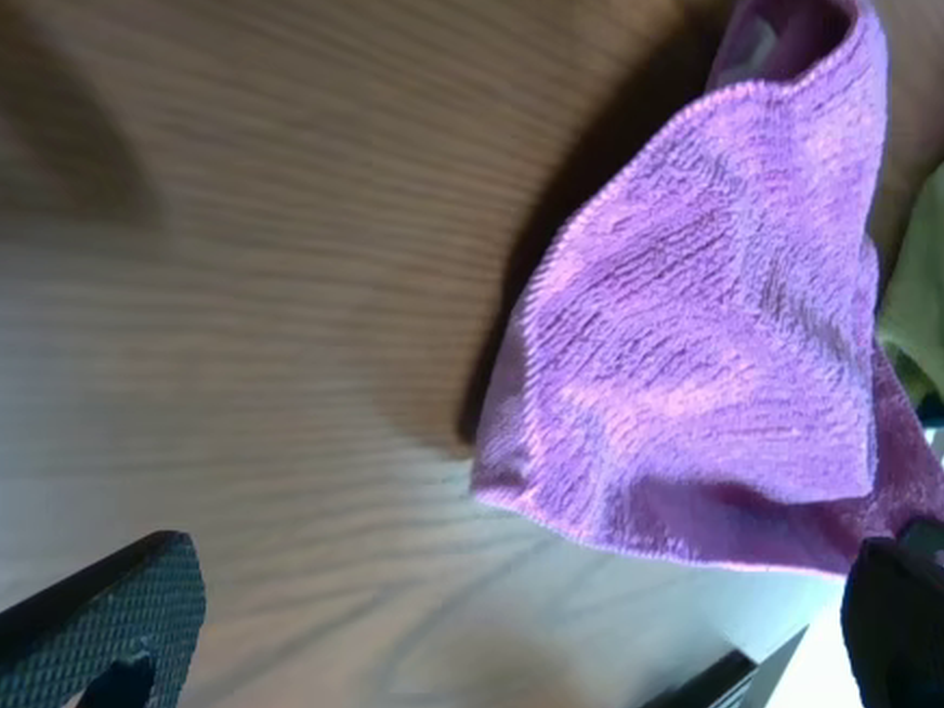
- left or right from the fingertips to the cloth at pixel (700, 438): Right.
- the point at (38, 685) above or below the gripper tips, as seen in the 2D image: Below.
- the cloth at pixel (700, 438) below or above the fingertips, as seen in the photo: Above.
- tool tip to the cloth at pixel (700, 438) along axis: 14.6 centimeters.
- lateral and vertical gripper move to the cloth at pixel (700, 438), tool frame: Right by 6.9 centimeters; down by 8.2 centimeters.
